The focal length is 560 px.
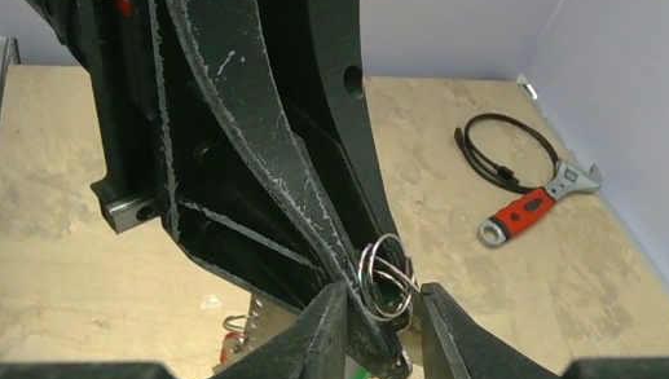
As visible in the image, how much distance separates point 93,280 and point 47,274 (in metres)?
0.04

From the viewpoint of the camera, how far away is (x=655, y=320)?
2.011 feet

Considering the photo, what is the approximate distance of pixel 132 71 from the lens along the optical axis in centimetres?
15.5

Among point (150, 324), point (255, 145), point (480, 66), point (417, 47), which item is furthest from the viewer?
point (480, 66)

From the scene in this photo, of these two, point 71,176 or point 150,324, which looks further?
point 71,176

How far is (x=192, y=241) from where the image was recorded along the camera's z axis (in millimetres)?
186

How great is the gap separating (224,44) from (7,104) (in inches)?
23.11

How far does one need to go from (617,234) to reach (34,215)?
66.3 centimetres

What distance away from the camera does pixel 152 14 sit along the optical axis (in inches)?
5.39

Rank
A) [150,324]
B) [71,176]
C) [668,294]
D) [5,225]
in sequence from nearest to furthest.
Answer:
[150,324], [5,225], [71,176], [668,294]

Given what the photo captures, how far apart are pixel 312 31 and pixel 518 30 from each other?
2.624 ft

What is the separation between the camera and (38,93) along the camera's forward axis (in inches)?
25.43

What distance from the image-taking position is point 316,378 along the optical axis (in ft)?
0.28

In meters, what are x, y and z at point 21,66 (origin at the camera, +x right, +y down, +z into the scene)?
(-0.354, -0.140, 0.670)

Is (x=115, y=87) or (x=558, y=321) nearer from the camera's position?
(x=115, y=87)

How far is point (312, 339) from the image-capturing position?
0.10m

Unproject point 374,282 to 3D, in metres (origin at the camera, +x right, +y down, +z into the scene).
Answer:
(0.012, 0.027, 0.162)

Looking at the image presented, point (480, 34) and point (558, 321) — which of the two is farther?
point (480, 34)

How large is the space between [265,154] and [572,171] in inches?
26.99

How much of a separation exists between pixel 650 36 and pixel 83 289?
714 mm

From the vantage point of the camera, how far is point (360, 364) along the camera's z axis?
16.5cm

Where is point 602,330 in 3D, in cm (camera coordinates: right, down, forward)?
(29.1, 15.4, 58.6)

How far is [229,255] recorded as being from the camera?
186 mm
